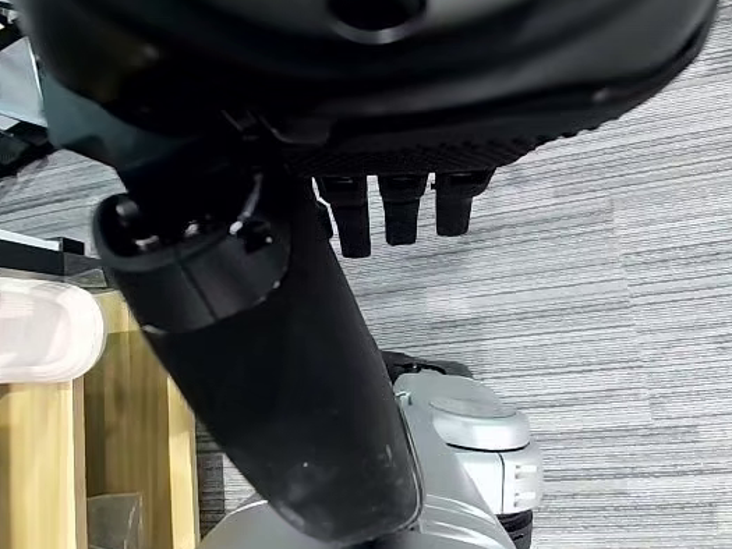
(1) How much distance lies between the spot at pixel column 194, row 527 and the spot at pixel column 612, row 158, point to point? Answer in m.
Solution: roughly 0.726 m
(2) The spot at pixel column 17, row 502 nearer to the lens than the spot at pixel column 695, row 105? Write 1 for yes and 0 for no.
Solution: 1
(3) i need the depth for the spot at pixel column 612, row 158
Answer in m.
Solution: That's 0.577 m.
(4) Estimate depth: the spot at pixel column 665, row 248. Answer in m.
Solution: Close to 0.548 m.
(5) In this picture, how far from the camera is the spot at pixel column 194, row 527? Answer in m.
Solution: It's roughly 0.528 m from the lens.
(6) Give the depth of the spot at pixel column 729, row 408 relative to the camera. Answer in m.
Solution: The depth is 0.511 m.
